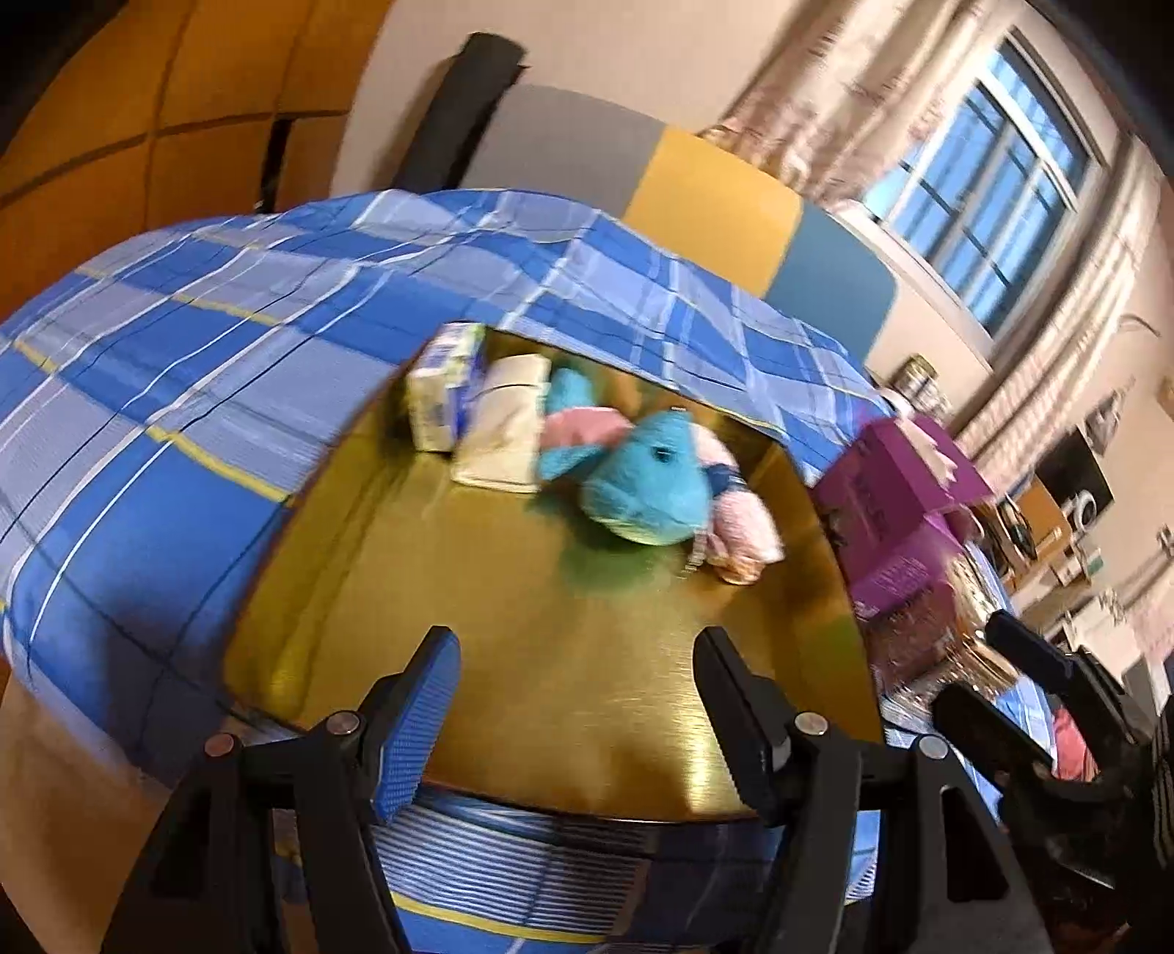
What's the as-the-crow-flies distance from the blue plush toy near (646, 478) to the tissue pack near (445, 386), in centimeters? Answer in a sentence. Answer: A string stretched from the blue plush toy near (646, 478) to the tissue pack near (445, 386) would measure 11.6 cm.
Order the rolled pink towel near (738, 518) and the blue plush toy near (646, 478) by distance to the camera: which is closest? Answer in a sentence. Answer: The nearer to the camera, of the rolled pink towel near (738, 518) and the blue plush toy near (646, 478), is the blue plush toy.
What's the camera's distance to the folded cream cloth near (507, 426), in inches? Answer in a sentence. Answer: From where the picture was taken, the folded cream cloth near (507, 426) is about 10.2 in away.
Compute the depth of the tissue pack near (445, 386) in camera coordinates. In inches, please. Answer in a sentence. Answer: The tissue pack near (445, 386) appears at a camera distance of 8.9 in.
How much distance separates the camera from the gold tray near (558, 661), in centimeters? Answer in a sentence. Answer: Seen from the camera, the gold tray near (558, 661) lies at a depth of 20.0 cm.
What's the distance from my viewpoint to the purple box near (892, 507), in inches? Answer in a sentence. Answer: The estimated depth of the purple box near (892, 507) from the camera is 8.7 in.
